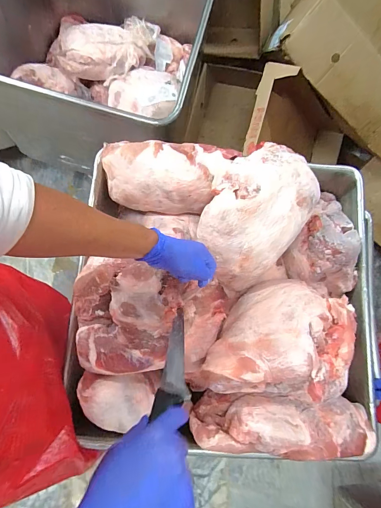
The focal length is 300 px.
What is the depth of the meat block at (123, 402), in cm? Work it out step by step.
Opposite edges: (76, 390), (156, 390)
Real size: about 15.2 cm
Size in pixels = 156 - 76 = 80 px
Distance from the camera = focal length * real size / size in pixels = 300 * 15.2 / 80 = 57.0 cm
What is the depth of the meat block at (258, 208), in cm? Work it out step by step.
Opposite edges: (301, 155), (216, 277)
Real size: about 31.4 cm
Size in pixels = sqrt((301 - 216)^2 + (277 - 155)^2) = 149 px
Distance from the camera = focal length * real size / size in pixels = 300 * 31.4 / 149 = 63.2 cm
